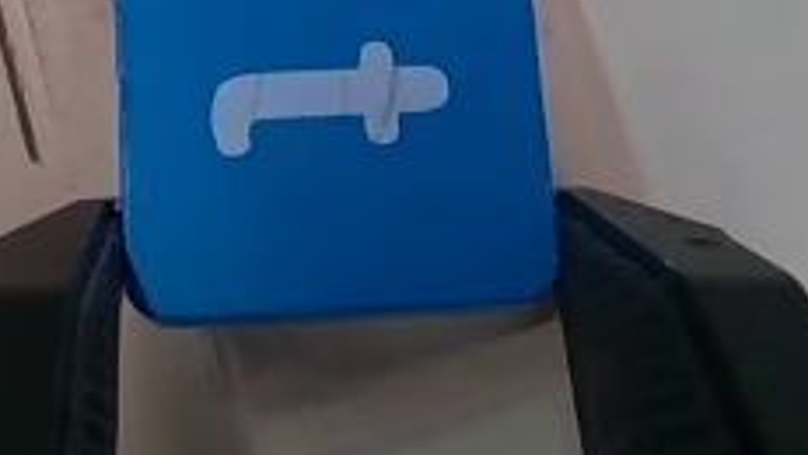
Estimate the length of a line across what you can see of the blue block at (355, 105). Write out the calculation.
Physical size ≈ 2.9 cm
Endpoints: (123, 117), (538, 97)
Size in the image = √((538 - 123)² + (117 - 97)²) = 415 px
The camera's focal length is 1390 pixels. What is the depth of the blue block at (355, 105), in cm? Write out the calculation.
Depth = focal length × physical size / size in the image = 1390 × 2.9 / 415 = 9.7 cm
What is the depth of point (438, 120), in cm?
9.6
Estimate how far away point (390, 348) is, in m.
0.12
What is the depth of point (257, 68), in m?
0.10
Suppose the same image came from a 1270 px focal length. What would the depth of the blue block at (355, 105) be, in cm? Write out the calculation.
Depth = focal length × physical size / size in the image = 1270 × 2.9 / 415 = 8.9 cm
